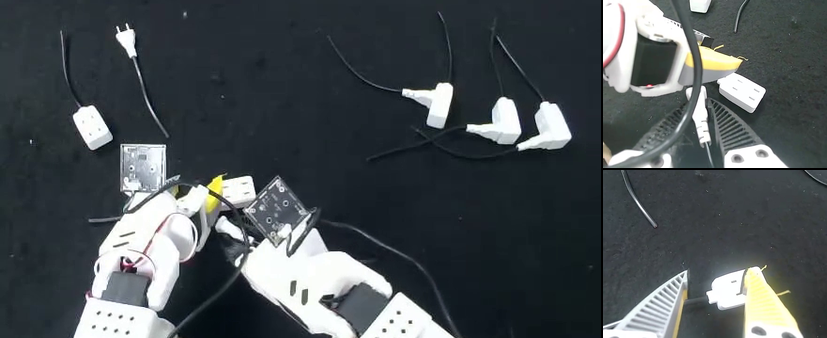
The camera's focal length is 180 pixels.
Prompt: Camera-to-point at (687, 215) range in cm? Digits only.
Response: 20.7

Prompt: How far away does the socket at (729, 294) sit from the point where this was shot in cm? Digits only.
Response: 15.5

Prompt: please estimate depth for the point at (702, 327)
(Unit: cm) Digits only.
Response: 15.9

